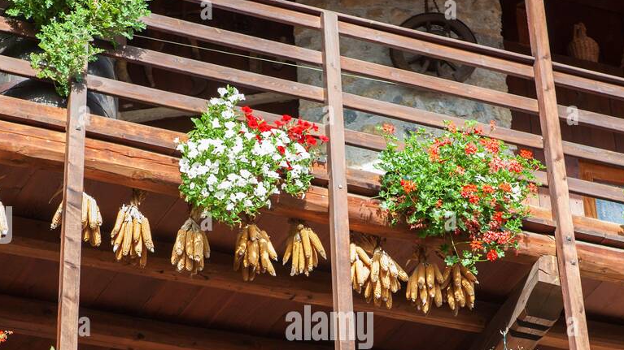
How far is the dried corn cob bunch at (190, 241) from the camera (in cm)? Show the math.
Edge pixels: (198, 209), (178, 272)
True span ~ 38.0 cm
Span in the image = sqrt((198 - 178)**2 + (272 - 209)**2) = 66 px
Focal length ~ 1440 px
Distance from the camera = focal length * true span / span in the image = 1440 * 38.0 / 66 = 829.1 cm
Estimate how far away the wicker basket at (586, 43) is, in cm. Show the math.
Edge pixels: (583, 23), (583, 61)
True span ~ 31.9 cm
Span in the image = 61 - 23 = 38 px
Distance from the camera = focal length * true span / span in the image = 1440 * 31.9 / 38 = 1208.8 cm
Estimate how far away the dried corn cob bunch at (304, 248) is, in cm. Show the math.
Edge pixels: (299, 220), (299, 276)
True span ~ 32.6 cm
Span in the image = 276 - 220 = 56 px
Distance from the camera = focal length * true span / span in the image = 1440 * 32.6 / 56 = 838.3 cm
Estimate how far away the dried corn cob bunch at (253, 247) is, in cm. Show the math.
Edge pixels: (252, 222), (252, 280)
True span ~ 33.5 cm
Span in the image = 280 - 222 = 58 px
Distance from the camera = focal length * true span / span in the image = 1440 * 33.5 / 58 = 831.7 cm
